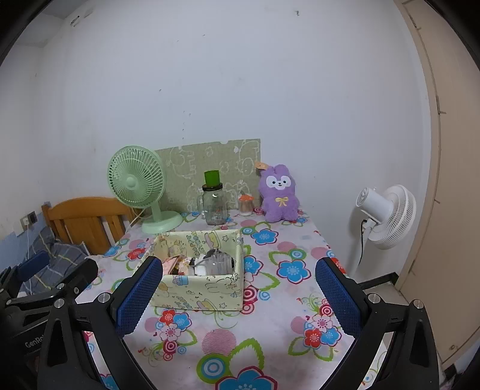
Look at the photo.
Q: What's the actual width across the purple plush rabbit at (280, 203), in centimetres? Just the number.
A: 11.8
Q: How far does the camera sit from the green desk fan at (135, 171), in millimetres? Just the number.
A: 499
